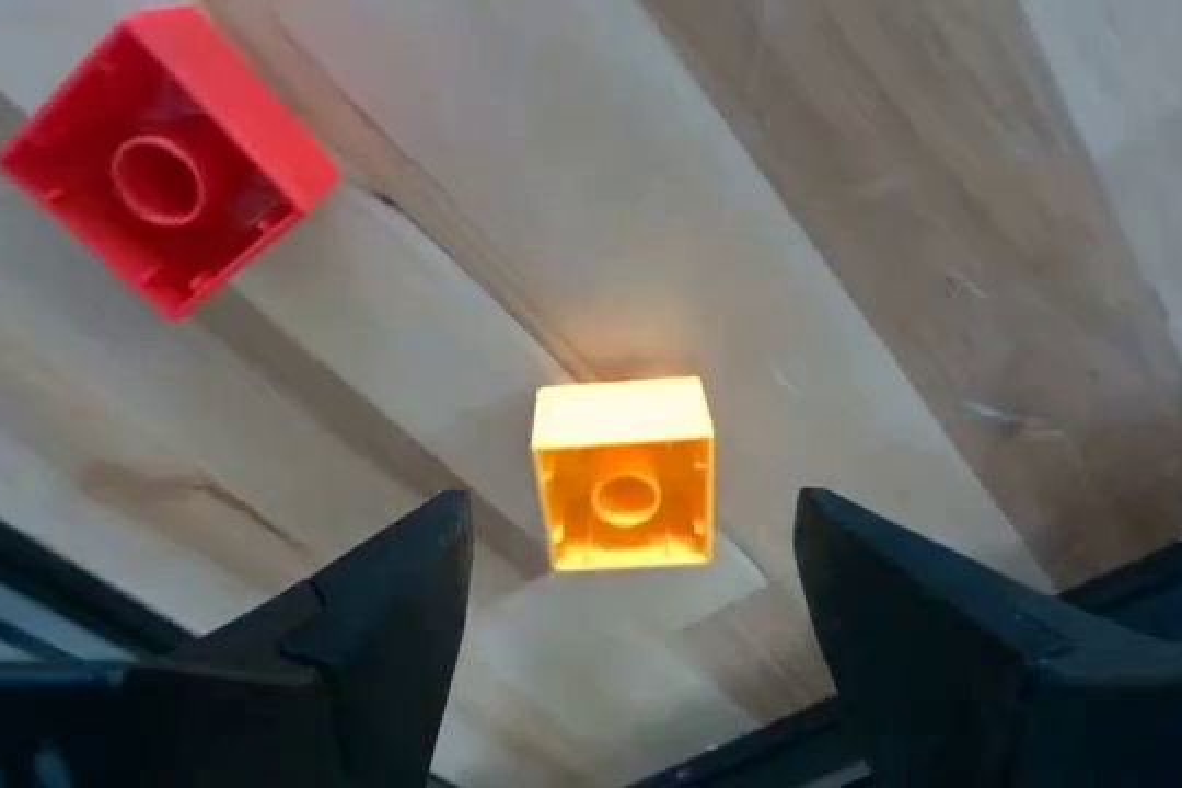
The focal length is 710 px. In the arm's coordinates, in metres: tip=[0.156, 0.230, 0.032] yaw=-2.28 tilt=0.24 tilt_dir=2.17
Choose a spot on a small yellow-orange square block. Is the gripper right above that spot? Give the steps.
Small yellow-orange square block: at (622, 502)
Where the gripper would land: (641, 432)
Offset right in the picture ≈ -0.002 m
Offset up in the picture ≈ -0.016 m
Picture right, in the arm's axes = (cos(yaw), sin(yaw)) = (cos(-2.28), sin(-2.28)) = (-0.651, -0.759)
Picture up, in the arm's axes = (-sin(yaw), cos(yaw)) = (0.759, -0.651)
Move = offset right * picture right + offset up * picture up = -0.002 * (-0.651, -0.759) + (-0.016) * (0.759, -0.651) = (-0.011, 0.012) m
Target = tip + move = (0.156, 0.230) + (-0.011, 0.012) = (0.145, 0.242) m
Length of the move = sqrt((-0.011)^2 + 0.012^2) = 0.016 m
Lined up (within 0.02 m)? 0.016 < 0.02, so yes
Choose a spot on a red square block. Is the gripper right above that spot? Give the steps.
Red square block: at (167, 160)
Where the gripper would land: (641, 432)
Offset right in the picture ≈ -0.075 m
Offset up in the picture ≈ 0.045 m
Picture right, in the arm's axes = (cos(yaw), sin(yaw)) = (cos(-2.28), sin(-2.28)) = (-0.651, -0.759)
Picture up, in the arm's axes = (-sin(yaw), cos(yaw)) = (0.759, -0.651)
Move = offset right * picture right + offset up * picture up = -0.075 * (-0.651, -0.759) + 0.045 * (0.759, -0.651) = (0.083, 0.028) m
Target = tip + move = (0.156, 0.230) + (0.083, 0.028) = (0.239, 0.258) m
Length of the move = sqrt(0.083^2 + 0.028^2) = 0.088 m
Lined up (within 0.02 m)? 0.088 >= 0.02, so no
